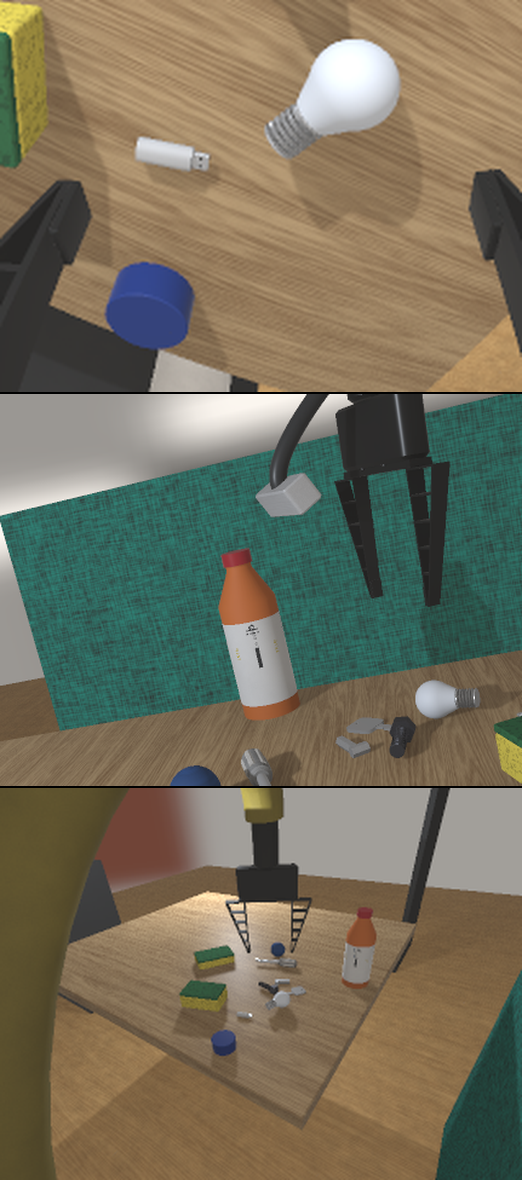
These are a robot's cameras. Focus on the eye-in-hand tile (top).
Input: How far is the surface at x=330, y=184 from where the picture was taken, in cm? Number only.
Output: 25.3
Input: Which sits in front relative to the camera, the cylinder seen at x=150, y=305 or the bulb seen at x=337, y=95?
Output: bulb
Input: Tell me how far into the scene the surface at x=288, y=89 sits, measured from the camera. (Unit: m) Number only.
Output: 0.226
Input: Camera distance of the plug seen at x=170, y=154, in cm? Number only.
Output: 24.0
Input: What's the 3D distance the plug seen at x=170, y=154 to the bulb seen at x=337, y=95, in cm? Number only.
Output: 8.1
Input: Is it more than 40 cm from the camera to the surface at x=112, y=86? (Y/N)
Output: N
